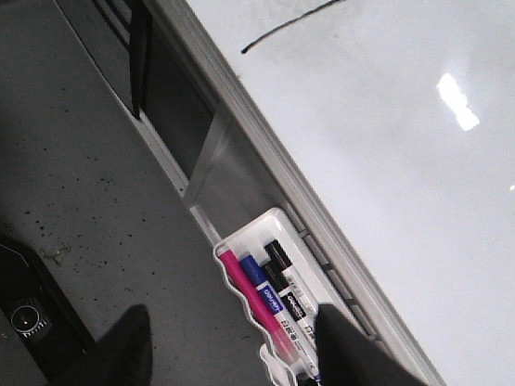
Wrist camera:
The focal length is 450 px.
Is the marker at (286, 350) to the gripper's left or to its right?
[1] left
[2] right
[2] right
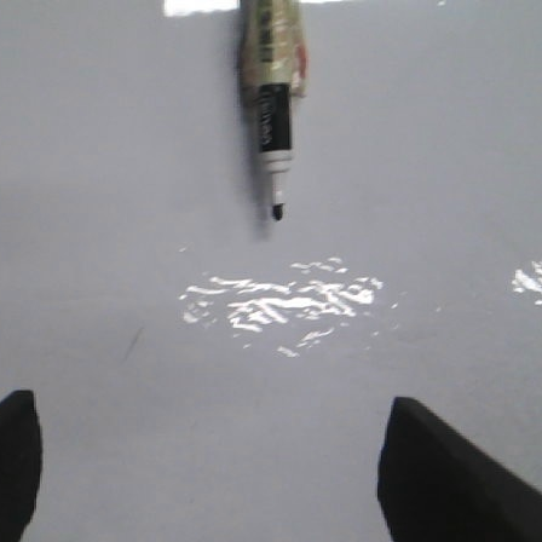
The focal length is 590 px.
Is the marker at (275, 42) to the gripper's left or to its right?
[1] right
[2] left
[1] right
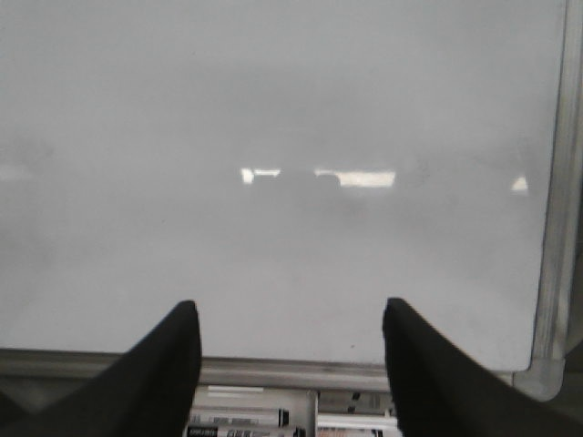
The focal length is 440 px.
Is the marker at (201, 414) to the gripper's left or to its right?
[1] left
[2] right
[1] left
